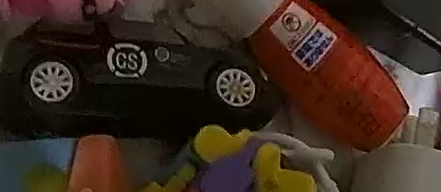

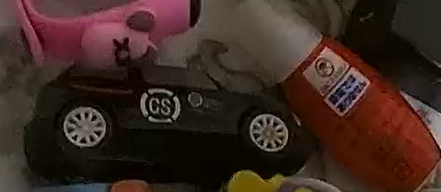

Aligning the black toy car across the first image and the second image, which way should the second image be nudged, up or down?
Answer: up
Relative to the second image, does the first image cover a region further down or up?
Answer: down
